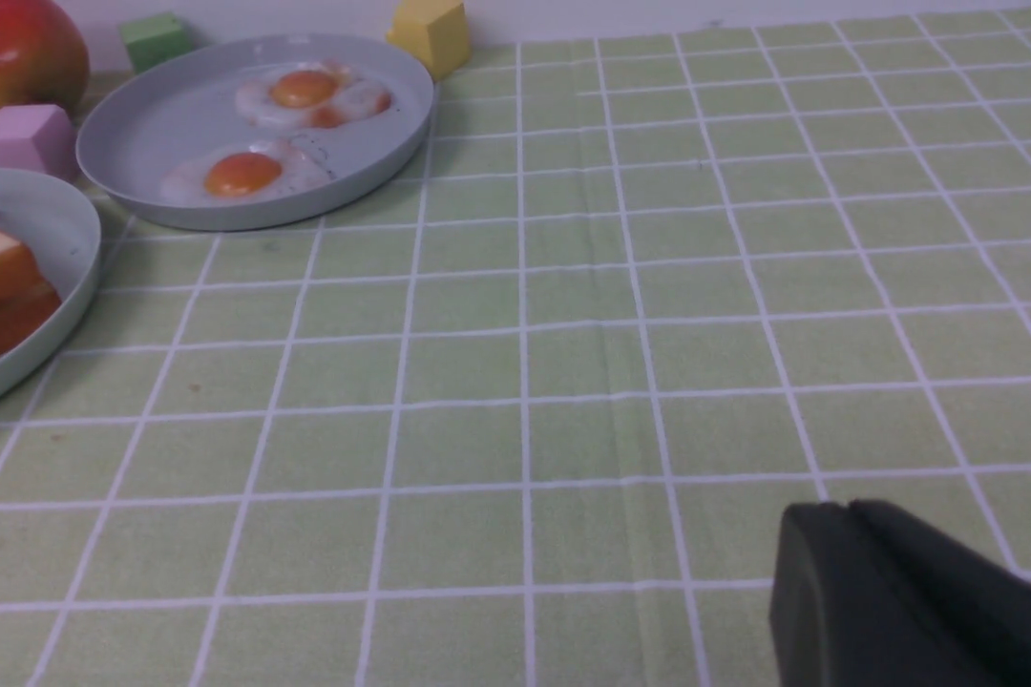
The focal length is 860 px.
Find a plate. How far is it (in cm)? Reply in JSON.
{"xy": [168, 117], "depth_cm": 49.6}
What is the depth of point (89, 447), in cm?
32.0
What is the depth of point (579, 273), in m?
0.372
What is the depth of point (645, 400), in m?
0.316
